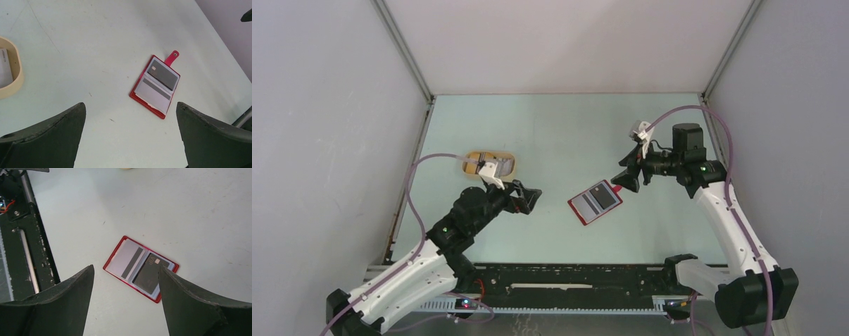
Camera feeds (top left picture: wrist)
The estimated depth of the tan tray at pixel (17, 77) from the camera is 24 centimeters.
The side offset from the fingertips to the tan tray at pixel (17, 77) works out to 18 centimeters left.
